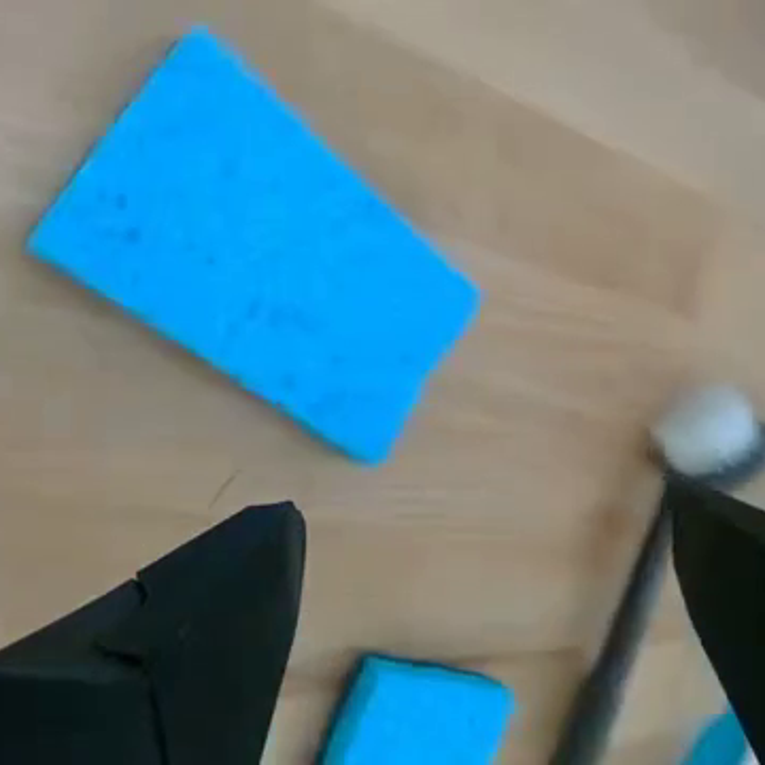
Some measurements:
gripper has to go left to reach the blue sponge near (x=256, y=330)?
Yes

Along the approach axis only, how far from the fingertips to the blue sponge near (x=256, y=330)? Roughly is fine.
0.07 m

